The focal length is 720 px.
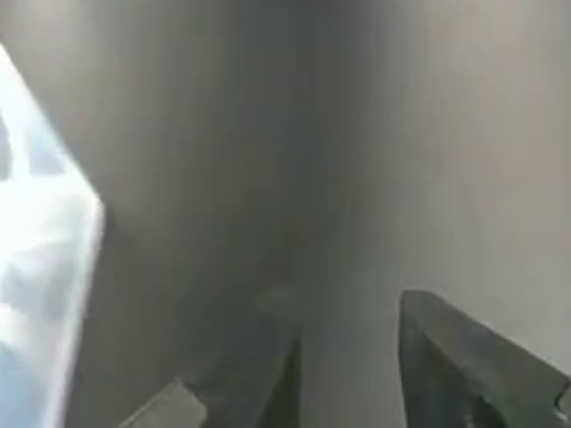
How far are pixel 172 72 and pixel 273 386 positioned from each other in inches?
10.68

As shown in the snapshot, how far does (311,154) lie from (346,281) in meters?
0.058

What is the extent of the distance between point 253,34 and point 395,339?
16.0cm

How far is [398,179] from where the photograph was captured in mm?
266

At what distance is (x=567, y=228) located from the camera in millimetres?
239

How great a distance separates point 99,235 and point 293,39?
0.390ft

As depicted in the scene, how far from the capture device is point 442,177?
0.262 m

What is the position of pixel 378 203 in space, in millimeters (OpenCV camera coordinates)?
(34, -4, 264)

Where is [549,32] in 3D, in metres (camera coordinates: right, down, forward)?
(0.104, -0.071, 0.281)

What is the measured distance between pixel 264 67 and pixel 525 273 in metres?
0.144

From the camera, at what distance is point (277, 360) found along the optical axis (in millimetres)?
81

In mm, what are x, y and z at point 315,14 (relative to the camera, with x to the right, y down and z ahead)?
(14, -90, 322)

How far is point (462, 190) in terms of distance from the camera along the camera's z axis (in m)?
0.257

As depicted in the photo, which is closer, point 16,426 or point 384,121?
point 16,426

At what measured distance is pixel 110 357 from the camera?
0.261m

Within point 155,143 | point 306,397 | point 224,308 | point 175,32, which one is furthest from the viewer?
point 175,32

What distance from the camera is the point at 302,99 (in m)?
0.299

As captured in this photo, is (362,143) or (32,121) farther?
(362,143)

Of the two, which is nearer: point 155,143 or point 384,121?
point 384,121

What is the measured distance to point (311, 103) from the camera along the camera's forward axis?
29.6 centimetres

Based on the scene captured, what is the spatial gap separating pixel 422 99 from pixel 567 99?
0.053 m

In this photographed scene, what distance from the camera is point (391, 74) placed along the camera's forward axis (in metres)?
0.292

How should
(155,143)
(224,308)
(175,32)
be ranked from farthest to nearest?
(175,32), (155,143), (224,308)
